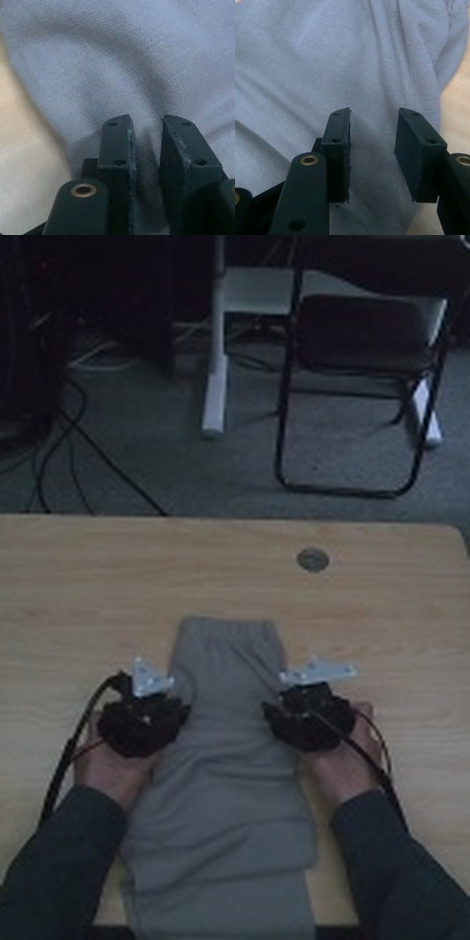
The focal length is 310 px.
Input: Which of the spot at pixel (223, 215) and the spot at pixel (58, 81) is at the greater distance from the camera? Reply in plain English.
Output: Looks like the spot at pixel (58, 81).
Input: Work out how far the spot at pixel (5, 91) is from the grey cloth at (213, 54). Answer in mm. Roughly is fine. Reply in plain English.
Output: About 86 mm apart.
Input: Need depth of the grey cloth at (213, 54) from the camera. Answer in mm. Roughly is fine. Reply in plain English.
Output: I'd estimate 124 mm.
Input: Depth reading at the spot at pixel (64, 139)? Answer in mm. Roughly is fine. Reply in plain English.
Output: It's roughly 101 mm from the lens.
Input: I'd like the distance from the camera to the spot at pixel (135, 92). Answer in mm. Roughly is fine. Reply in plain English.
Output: The spot at pixel (135, 92) sits about 109 mm away.
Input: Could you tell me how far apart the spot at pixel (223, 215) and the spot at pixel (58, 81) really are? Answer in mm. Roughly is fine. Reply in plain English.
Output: roughly 72 mm
